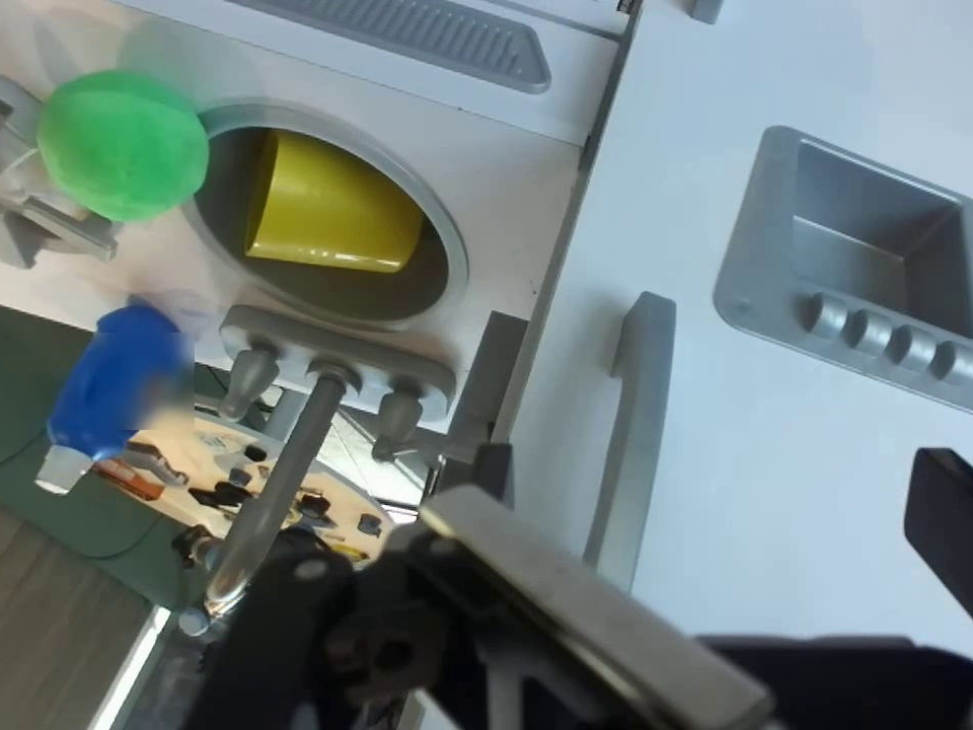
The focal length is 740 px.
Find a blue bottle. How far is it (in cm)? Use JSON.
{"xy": [131, 363], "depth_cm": 49.0}
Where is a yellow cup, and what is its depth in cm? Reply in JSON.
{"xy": [333, 214], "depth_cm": 38.9}
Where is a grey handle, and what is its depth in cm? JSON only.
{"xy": [645, 351], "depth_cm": 23.7}
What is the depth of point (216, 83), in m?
0.332
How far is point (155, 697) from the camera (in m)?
3.201
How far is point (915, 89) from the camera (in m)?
0.399
